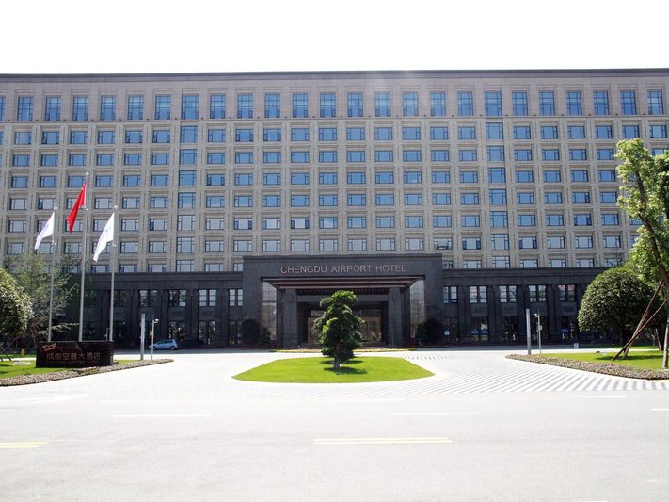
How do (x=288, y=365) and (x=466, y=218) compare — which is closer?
(x=288, y=365)

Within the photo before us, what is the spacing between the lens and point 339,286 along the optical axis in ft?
194

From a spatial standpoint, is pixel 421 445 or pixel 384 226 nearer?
pixel 421 445

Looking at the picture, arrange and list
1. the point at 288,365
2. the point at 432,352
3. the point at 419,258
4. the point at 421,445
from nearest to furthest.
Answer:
the point at 421,445 → the point at 288,365 → the point at 432,352 → the point at 419,258

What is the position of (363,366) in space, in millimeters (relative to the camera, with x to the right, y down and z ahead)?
(1489, 5891, 28206)

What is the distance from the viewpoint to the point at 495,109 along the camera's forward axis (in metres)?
68.6

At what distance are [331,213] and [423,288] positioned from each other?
594 inches

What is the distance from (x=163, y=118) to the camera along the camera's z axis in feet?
226

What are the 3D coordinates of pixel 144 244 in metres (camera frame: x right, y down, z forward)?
(-22.63, -0.78, 66.71)

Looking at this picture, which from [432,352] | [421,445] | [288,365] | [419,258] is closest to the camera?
[421,445]

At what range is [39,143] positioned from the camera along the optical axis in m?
68.7

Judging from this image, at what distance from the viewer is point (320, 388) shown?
66.0 ft

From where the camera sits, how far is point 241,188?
67.3 metres

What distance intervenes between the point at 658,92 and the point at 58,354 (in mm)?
71688

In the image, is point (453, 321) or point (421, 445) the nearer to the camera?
point (421, 445)

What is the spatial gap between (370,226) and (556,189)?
76.7 feet

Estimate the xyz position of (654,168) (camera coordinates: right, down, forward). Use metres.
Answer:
(18.30, -4.73, 31.29)

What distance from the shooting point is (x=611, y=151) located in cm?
6792

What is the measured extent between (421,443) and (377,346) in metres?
53.0

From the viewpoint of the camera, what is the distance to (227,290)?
63.9 m

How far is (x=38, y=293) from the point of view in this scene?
51.1 metres

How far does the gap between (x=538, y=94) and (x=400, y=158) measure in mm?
19089

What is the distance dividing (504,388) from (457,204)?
162ft
